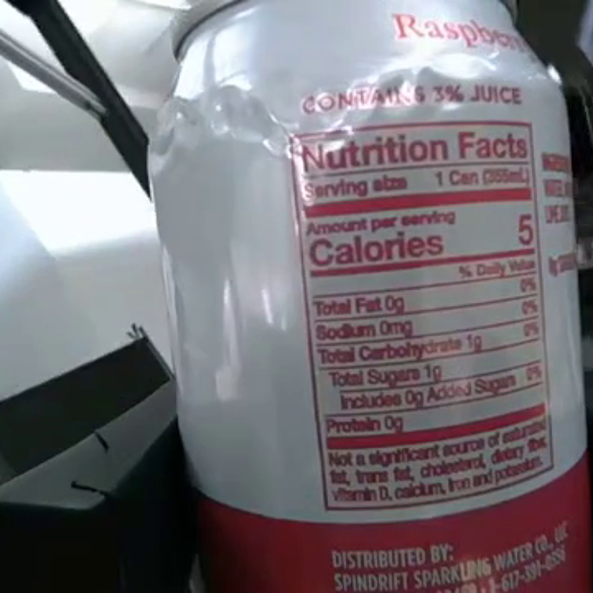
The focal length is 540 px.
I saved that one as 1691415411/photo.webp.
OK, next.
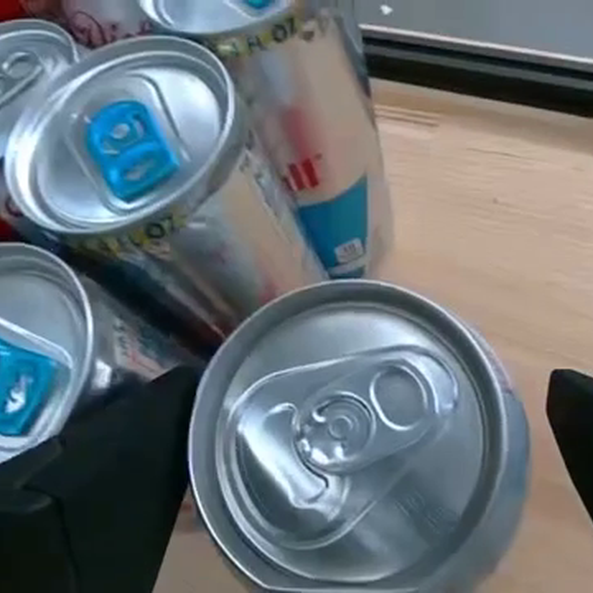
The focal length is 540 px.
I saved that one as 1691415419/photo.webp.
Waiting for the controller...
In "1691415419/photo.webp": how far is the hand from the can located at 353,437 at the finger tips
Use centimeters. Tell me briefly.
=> I'd put it at 2.1 cm.
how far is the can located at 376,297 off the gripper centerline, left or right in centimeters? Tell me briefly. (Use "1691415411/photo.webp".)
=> It comes to 0.6 cm to the left.
